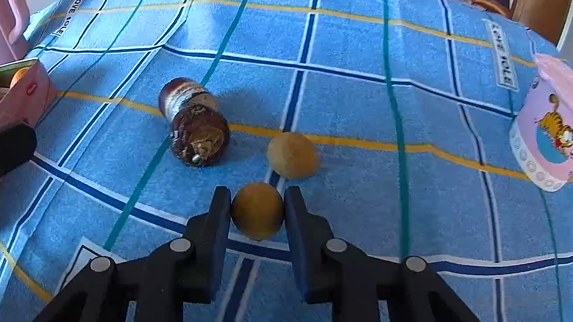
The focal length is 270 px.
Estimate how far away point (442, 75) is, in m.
0.208
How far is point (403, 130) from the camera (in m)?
0.167
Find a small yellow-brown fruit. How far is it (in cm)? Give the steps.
Location: (257, 208)
Opposite edges: (252, 240), (263, 182)
Apparent size = √((263 − 252)² + (240 − 182)²) = 59 px
Physical size ≈ 2.6 cm
Distance from the camera = focal length × physical size / apparent size = 270 × 2.6 / 59 = 11.9 cm
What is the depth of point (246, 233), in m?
0.110
